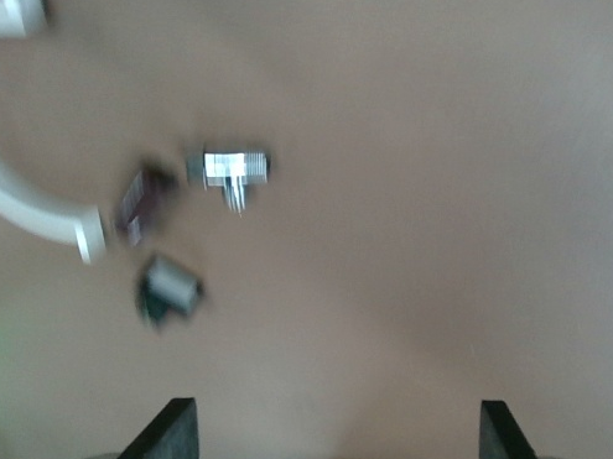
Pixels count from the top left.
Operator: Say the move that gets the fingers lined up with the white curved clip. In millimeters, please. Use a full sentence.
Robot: To point right at the white curved clip, I need to shift 210 millimetres left and 194 millimetres up.
